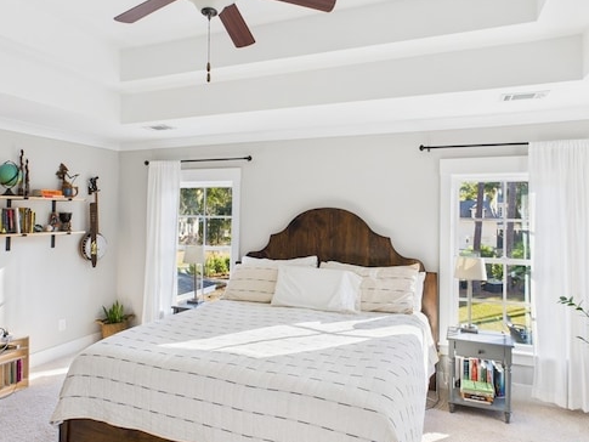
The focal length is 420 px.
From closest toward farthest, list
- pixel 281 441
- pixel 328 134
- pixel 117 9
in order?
pixel 281 441 < pixel 117 9 < pixel 328 134

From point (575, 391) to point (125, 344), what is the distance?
322cm

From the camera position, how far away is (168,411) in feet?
6.89

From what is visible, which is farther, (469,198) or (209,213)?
(209,213)

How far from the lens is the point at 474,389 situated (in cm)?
325

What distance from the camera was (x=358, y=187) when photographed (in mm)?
3965

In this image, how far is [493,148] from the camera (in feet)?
11.6

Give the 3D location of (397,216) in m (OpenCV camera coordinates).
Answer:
(0.93, -0.04, 3.83)

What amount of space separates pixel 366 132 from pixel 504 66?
1391 mm

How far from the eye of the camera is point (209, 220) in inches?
185

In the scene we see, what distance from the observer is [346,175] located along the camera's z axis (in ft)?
13.2

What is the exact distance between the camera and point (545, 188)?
3.31m

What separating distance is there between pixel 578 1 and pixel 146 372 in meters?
2.95

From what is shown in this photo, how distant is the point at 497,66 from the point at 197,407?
2.69 meters

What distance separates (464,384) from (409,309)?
693 millimetres

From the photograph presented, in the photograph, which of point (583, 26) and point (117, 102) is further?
point (117, 102)

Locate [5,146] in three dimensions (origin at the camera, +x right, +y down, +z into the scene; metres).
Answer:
(-2.59, -0.67, 3.72)

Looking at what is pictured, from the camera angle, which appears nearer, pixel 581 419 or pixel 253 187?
pixel 581 419

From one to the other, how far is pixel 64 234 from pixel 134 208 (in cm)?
83

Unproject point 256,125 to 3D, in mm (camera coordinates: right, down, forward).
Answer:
(-357, -903, 3950)

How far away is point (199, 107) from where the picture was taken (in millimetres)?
3546

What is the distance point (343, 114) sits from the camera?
3.49 metres

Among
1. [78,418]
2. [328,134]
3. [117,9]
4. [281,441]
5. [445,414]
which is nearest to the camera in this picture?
[281,441]
